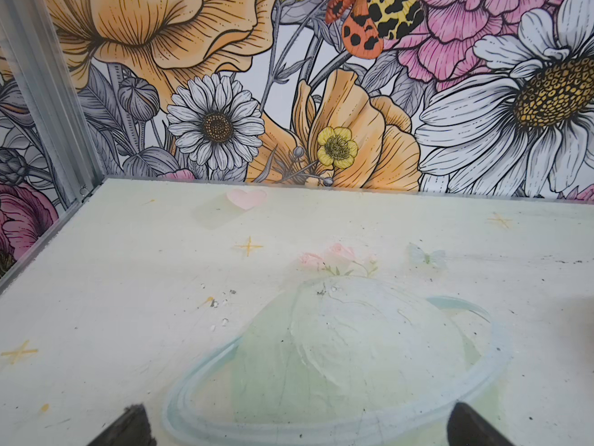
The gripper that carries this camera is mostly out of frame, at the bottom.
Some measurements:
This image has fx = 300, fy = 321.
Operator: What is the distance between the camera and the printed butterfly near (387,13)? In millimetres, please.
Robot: Roughly 343 mm.
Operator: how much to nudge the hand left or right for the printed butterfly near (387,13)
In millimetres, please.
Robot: Right: 103 mm.
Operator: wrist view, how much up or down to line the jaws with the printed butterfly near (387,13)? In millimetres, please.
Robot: Up: 159 mm.
